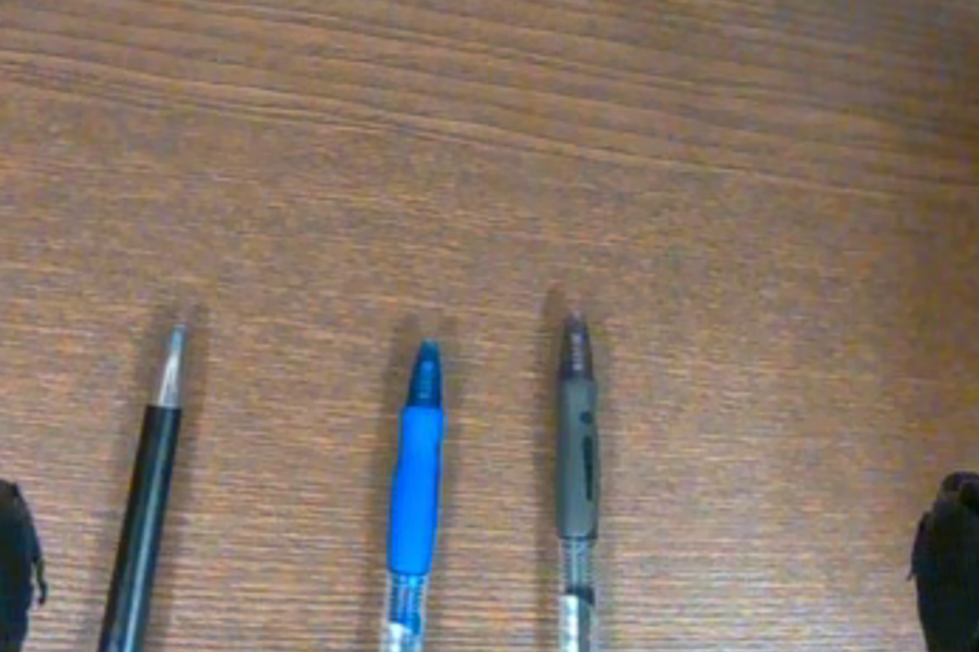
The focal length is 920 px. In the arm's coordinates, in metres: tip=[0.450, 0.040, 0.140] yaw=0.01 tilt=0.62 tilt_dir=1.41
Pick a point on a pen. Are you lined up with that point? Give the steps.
Pen: pixel (421, 416)
Where the gripper would land if lowered vertically: (421, 420)
Offset right in the image ≈ 0.000 m
Offset up in the image ≈ 0.001 m
Image right, in the arm's axes = (cos(yaw), sin(yaw)) = (cos(0.01), sin(0.01)) = (1.000, 0.010)
Image up, in the arm's axes = (-sin(yaw), cos(yaw)) = (-0.010, 1.000)
Move = offset right * image right + offset up * image up = 0.000 * (1.000, 0.010) + 0.001 * (-0.010, 1.000) = (0.000, 0.001) m
Target = tip + move = (0.450, 0.040) + (0.000, 0.001) = (0.450, 0.041) m
Distance to move = sqrt(0.000^2 + 0.001^2) = 0.001 m
Lined up (within 0.02 m)? 0.001 < 0.02, so yes
